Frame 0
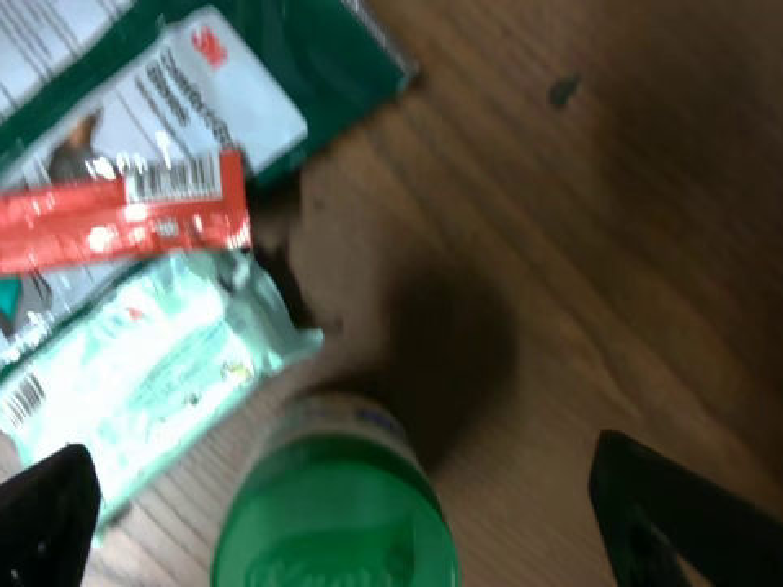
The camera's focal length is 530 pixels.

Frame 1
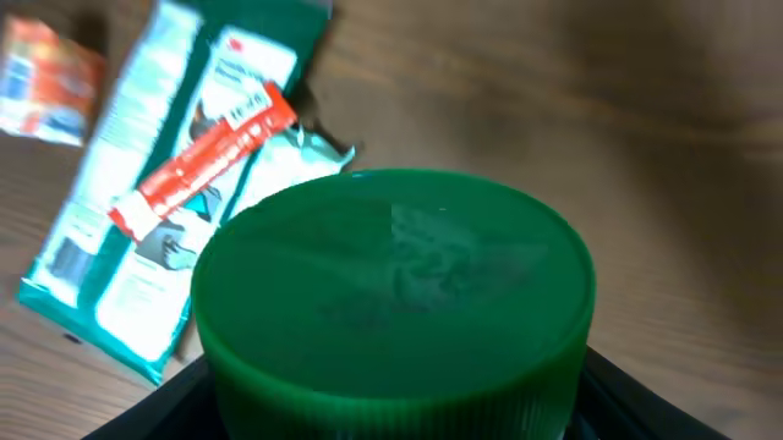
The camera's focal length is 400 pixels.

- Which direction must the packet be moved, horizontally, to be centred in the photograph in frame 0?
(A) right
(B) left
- A
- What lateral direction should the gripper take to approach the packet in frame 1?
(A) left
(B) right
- A
